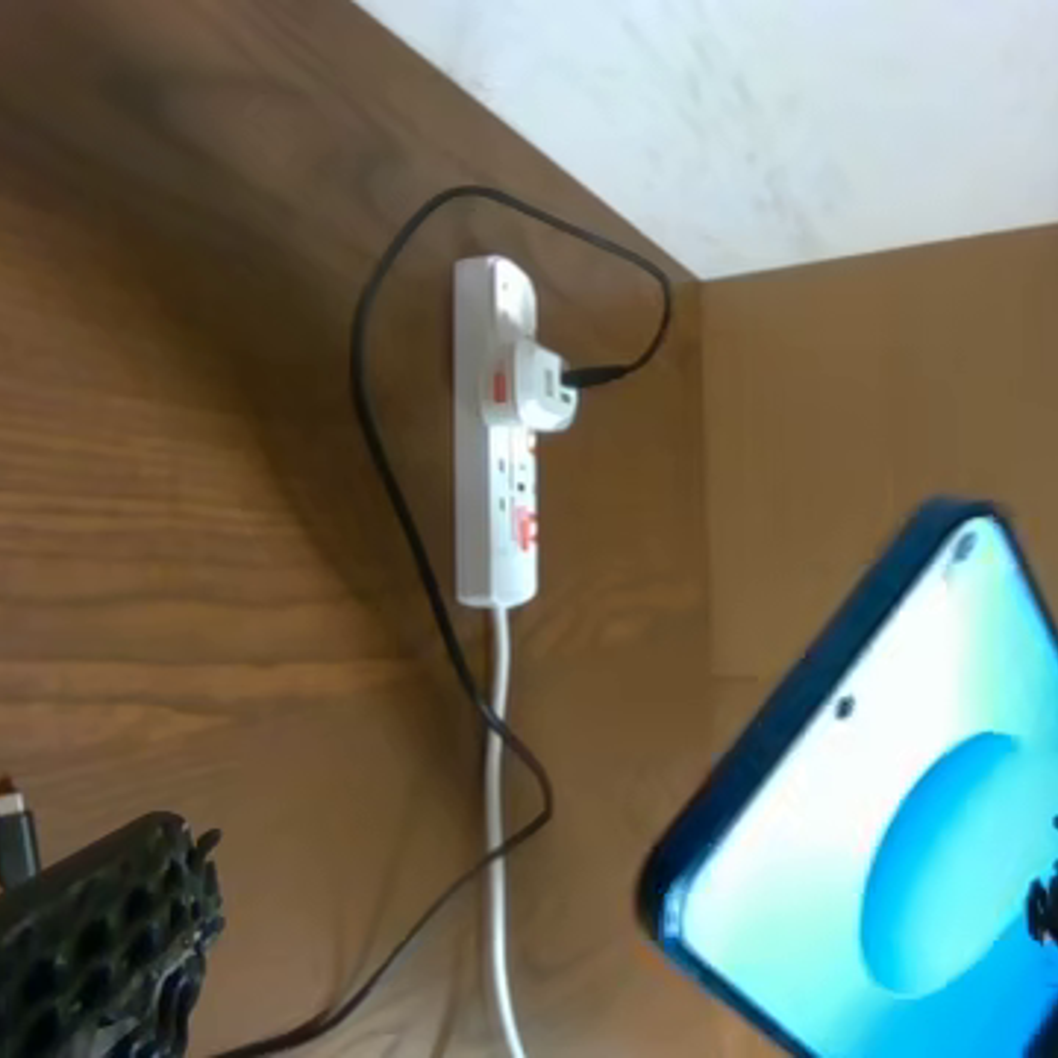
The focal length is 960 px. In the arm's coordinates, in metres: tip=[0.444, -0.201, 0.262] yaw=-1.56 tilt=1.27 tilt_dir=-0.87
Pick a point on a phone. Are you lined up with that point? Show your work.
Phone: pixel (897, 780)
Where the gripper would land if it went straight down: left of the image
Gap right in the image ~ 0.050 m
Gap up in the image ~ 0.006 m
Image right, in the arm's axes = (cos(yaw), sin(yaw)) = (cos(-1.56), sin(-1.56)) = (0.011, -1.000)
Image up, in the arm's axes = (-sin(yaw), cos(yaw)) = (1.000, 0.011)
Move = gap right * image right + gap up * image up = 0.050 * (0.011, -1.000) + 0.006 * (1.000, 0.011) = (0.007, -0.050) m
Goal = tip + move = (0.444, -0.201) + (0.007, -0.050) = (0.451, -0.251) m
Length of the move = sqrt(0.007**2 + (-0.050)**2) = 0.050 m
Lined up (within 0.02 m)? 0.050 >= 0.02, so no
